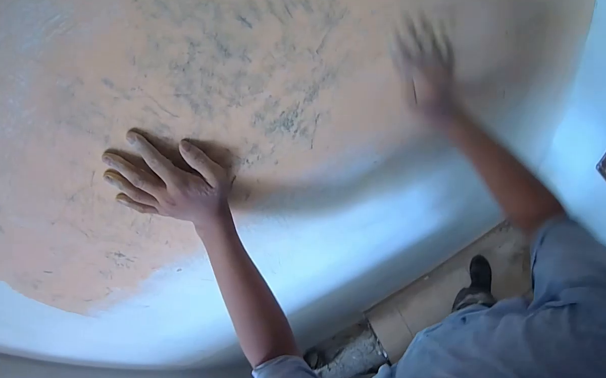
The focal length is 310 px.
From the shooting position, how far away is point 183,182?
0.335 meters

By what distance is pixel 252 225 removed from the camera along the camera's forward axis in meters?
0.503

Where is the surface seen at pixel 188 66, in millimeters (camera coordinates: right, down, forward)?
(-110, -119, 267)

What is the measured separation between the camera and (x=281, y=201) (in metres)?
0.493

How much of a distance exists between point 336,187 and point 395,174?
0.400ft

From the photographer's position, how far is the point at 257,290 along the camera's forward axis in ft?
1.345

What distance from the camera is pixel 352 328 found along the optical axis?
1579mm

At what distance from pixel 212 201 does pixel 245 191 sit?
80 millimetres

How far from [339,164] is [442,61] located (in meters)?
0.221

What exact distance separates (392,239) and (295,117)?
59.6 cm

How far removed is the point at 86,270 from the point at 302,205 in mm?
388

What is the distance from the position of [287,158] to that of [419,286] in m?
1.250

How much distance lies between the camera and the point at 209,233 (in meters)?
0.391

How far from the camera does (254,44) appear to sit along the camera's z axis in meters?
0.279

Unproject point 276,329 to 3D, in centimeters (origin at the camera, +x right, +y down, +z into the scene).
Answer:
(-3.9, 19.5, 40.1)

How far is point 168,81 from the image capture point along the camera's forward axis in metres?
0.269

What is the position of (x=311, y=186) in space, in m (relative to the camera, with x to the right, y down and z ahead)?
(0.014, -0.005, 0.493)

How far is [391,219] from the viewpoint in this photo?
71.5 centimetres
